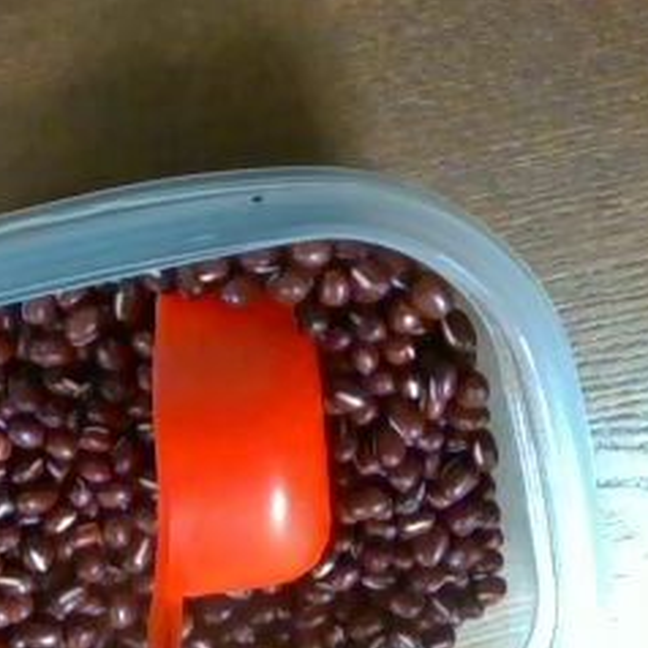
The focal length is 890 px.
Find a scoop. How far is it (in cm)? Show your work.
Location: (240, 461)
Endpoints: (155, 549), (319, 556)
Size in pixels = sqrt((319 - 155)^2 + (556 - 549)^2) = 164 px
True size: about 2.8 cm
Distance = focal length * true size / size in pixels = 890 * 2.8 / 164 = 15.2 cm
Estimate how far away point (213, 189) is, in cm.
13.2
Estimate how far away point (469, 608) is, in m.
0.17
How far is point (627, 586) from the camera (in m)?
0.23
